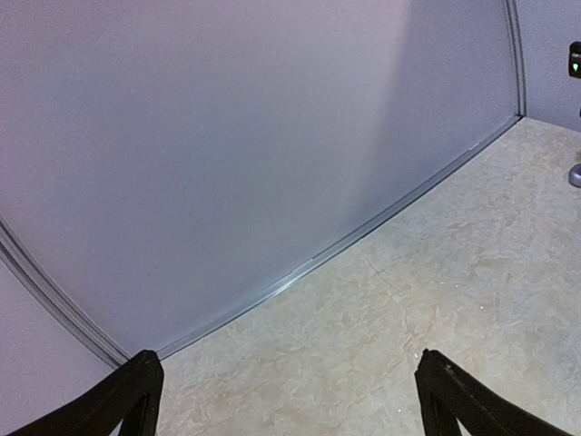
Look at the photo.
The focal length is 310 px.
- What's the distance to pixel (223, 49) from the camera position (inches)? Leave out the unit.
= 14.6
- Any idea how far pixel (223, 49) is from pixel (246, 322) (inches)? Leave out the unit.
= 16.3
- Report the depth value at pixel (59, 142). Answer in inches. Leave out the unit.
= 12.6
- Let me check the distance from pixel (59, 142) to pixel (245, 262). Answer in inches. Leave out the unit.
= 13.6
